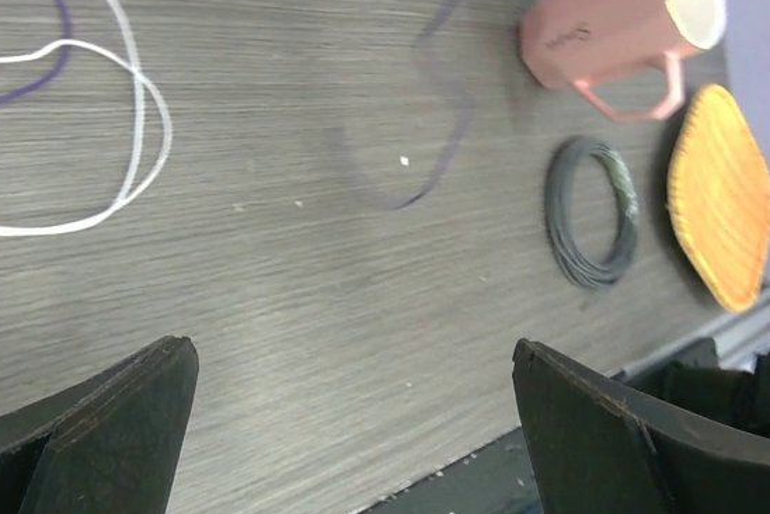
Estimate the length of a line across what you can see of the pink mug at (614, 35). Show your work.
Real size ≈ 12.5 cm
Opposite edges: (521, 35), (721, 35)
Size in pixels = 721 - 521 = 200 px
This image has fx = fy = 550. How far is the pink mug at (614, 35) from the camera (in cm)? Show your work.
Distance from the camera = focal length × real size / size in pixels = 550 × 12.5 / 200 = 34.4 cm
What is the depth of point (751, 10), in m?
0.63
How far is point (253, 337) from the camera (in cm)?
27.2
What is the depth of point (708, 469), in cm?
6.7
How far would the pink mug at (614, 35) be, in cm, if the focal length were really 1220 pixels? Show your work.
Distance from the camera = focal length × real size / size in pixels = 1220 × 12.5 / 200 = 76.2 cm
